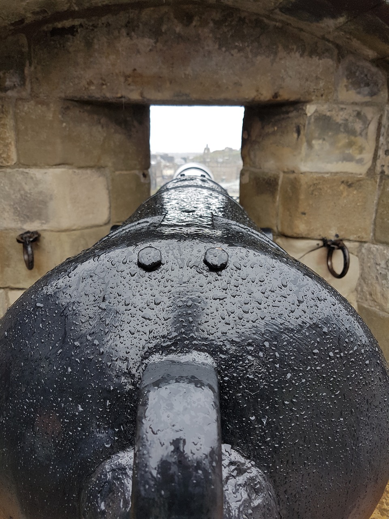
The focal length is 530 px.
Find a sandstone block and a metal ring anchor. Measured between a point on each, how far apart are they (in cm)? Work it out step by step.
Sandstone block: pixel (181, 57), depth ≈ 233.2 cm
Metal ring anchor: pixel (329, 256), depth ≈ 257.3 cm
Difference in the image plane ≈ 112.6 cm
Depth difference = 257.3 - 233.2 = 24.1 cm
Total distance = √(difference in the image plane² + depth difference²) = √(112.6² + 24.1²) = 115.2 cm
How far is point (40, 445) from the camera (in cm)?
113.8
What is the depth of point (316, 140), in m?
2.448
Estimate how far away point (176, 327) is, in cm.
113.6
